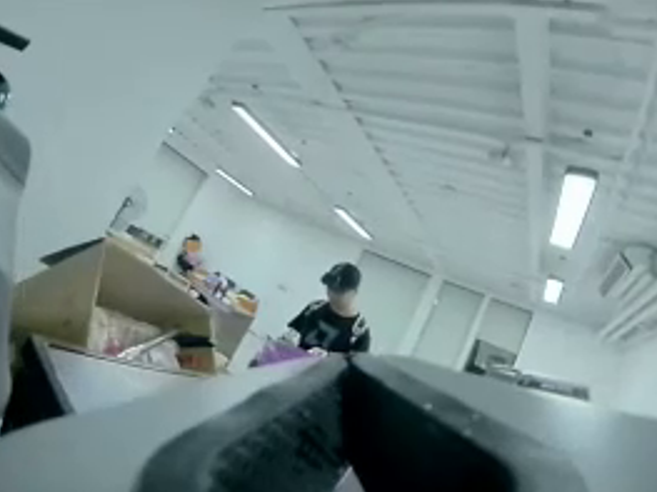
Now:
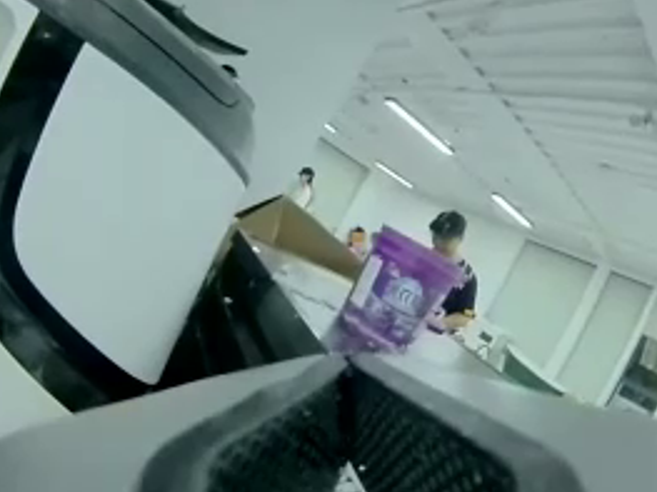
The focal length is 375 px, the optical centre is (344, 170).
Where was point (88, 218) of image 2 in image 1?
out of view
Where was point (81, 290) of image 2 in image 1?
out of view
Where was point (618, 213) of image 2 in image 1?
[456, 230]
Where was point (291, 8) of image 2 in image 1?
out of view
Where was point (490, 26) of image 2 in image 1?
[356, 41]
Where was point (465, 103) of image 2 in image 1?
[317, 116]
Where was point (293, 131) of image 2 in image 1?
[123, 141]
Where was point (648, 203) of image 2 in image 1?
[486, 223]
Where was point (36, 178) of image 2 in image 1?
out of view
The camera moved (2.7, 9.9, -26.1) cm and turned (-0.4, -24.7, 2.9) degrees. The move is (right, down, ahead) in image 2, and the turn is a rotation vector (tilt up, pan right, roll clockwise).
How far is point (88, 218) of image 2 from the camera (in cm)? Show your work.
Same point in image 1: out of view, so can't triangulate
Estimated depth ≈ 27.0 cm
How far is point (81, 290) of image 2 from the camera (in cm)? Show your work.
Same point in image 1: out of view, so can't triangulate
Estimated depth ≈ 27.9 cm
